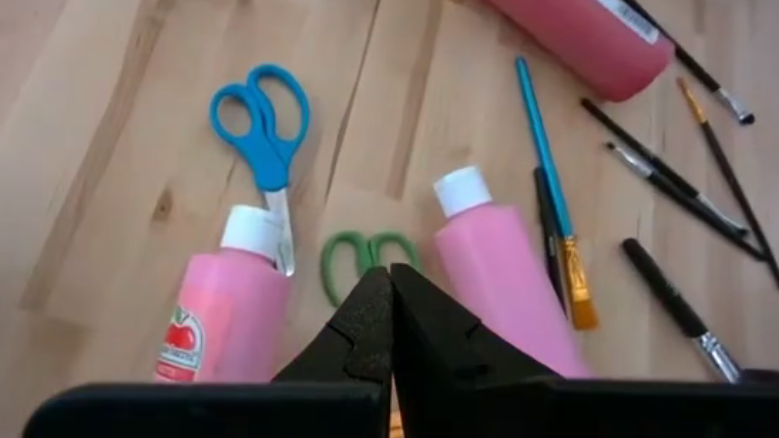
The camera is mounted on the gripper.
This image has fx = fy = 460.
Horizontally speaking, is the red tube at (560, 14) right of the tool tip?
Yes.

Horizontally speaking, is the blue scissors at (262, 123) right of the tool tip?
No.

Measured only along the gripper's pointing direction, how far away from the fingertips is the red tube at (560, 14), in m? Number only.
0.228

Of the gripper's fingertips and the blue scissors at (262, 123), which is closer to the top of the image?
The blue scissors at (262, 123).

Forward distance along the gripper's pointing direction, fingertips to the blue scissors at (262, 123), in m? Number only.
0.168

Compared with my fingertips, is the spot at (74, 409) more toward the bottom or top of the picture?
Bottom.

